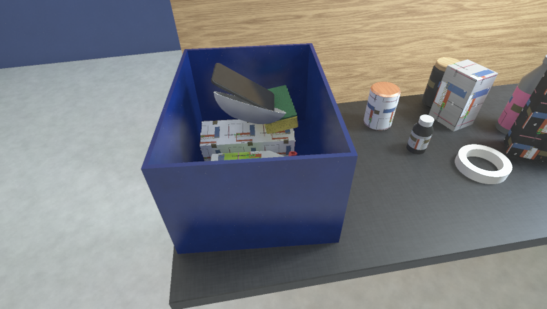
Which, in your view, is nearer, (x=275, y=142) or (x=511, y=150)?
(x=275, y=142)

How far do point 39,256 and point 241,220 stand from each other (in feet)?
4.667

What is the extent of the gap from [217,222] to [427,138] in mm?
522

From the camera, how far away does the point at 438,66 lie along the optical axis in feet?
2.734

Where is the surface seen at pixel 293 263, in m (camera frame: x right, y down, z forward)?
(0.035, 0.195, 0.549)

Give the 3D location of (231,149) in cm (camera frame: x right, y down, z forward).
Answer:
(-9.6, -1.2, 70.0)

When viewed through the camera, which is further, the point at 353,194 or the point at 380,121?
the point at 380,121

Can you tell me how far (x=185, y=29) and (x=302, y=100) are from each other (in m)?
0.510

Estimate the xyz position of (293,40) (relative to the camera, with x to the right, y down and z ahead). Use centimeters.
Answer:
(7.4, -41.6, 112.1)

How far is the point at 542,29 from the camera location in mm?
1265

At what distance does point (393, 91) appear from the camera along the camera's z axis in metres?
0.769

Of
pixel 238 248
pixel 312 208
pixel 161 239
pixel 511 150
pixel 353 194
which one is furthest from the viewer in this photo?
pixel 161 239

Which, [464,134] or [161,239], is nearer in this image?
[464,134]

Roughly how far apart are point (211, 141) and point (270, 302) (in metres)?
0.851

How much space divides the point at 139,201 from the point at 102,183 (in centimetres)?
28.7

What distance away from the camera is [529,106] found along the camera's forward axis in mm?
696

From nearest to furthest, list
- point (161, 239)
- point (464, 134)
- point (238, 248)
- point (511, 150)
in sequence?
point (238, 248)
point (511, 150)
point (464, 134)
point (161, 239)

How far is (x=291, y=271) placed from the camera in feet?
1.762

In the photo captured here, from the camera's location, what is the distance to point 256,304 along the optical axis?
4.086 feet

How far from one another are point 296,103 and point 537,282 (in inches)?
51.93

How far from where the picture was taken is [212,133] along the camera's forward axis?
2.317ft

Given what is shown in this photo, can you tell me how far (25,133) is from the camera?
2136 mm

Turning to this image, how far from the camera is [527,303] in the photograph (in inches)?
48.22
